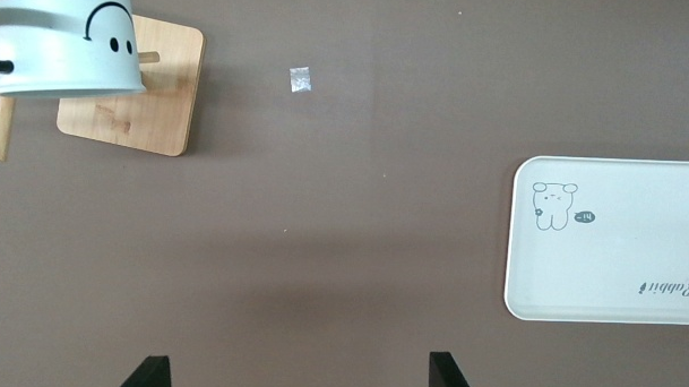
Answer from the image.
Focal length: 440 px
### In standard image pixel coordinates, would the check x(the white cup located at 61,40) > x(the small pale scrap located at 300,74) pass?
no

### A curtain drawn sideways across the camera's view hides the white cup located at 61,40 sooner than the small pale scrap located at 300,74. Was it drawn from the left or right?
left

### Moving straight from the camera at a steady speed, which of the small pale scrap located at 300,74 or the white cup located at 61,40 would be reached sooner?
the white cup

